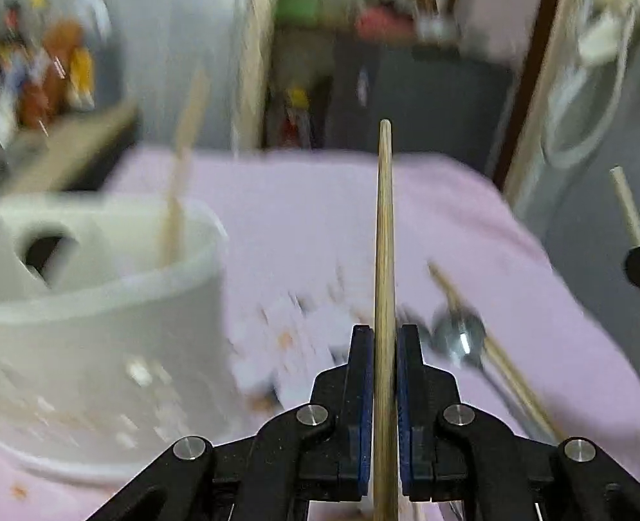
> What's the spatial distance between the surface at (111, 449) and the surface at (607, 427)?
30.4 cm
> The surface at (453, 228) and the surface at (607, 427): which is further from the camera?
The surface at (453, 228)
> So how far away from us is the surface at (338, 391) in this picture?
9.1 cm
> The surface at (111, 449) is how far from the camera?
14.9 cm
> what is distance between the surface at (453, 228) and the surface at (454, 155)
97.5 cm
